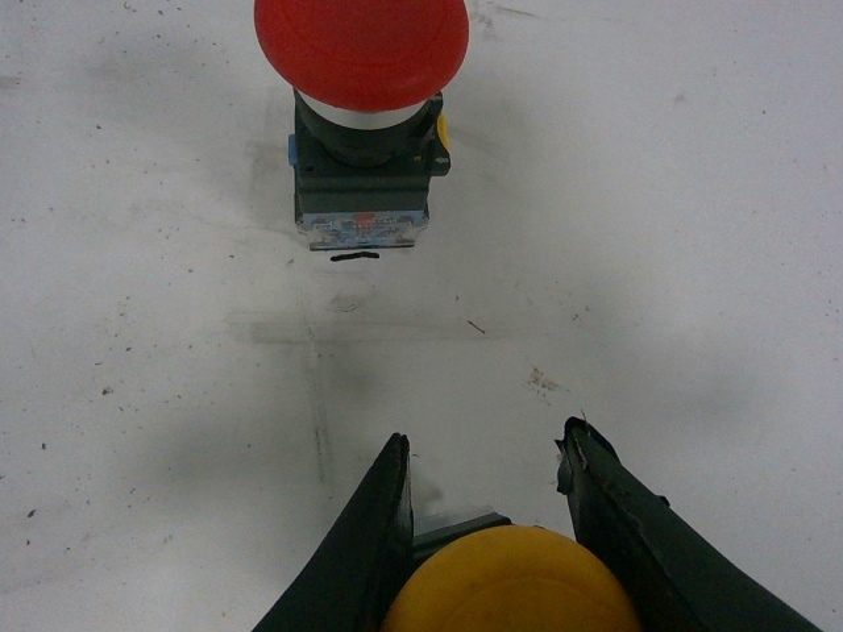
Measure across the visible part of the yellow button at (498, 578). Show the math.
Real span: about 2.8 cm
Edge pixels: (410, 578), (615, 578)
Span in pixels = 615 - 410 = 205 px
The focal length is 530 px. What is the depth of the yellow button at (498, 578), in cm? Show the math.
Distance from the camera = focal length * real span / span in pixels = 530 * 2.8 / 205 = 7.2 cm
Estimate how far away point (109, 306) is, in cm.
15.1
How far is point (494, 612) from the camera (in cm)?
6.6
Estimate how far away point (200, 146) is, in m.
0.167
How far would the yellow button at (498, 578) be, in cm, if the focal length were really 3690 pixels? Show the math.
Distance from the camera = focal length * real span / span in pixels = 3690 * 2.8 / 205 = 50.4 cm
